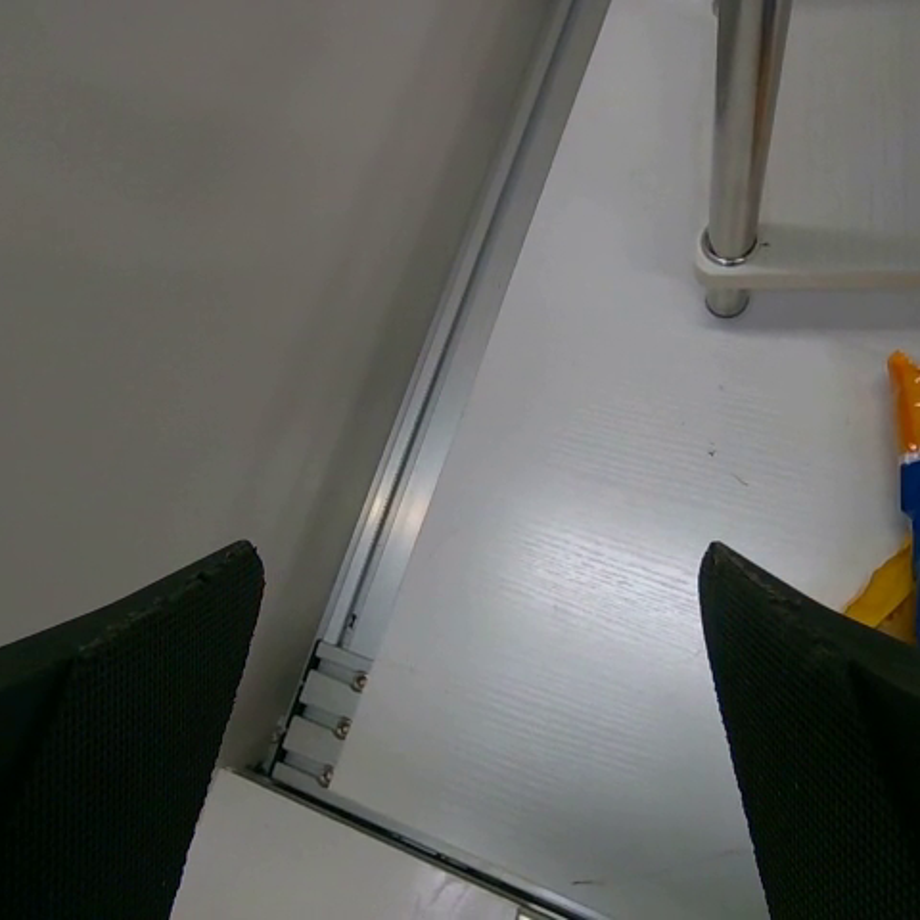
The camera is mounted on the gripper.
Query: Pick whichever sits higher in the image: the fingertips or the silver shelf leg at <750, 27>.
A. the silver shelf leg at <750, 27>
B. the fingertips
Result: A
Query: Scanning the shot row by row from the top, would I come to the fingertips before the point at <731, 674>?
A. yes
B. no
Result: A
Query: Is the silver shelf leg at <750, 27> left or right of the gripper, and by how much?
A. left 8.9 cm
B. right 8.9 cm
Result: B
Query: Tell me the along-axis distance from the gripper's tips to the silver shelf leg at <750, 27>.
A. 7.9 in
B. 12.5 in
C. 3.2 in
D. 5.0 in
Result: A
